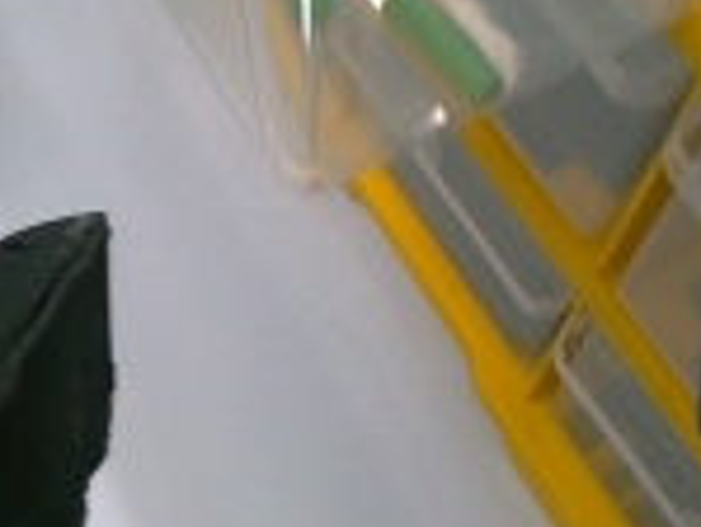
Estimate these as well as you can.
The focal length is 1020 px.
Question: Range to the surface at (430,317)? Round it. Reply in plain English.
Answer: Close to 15 inches.

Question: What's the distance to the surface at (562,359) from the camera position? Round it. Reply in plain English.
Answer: 11 inches.

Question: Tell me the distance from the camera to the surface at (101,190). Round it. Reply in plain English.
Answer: 16 inches from the camera.

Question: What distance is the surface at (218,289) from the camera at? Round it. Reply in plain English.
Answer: I'd say 15 inches.

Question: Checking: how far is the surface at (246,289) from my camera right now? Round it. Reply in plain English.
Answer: Looks like 15 inches.

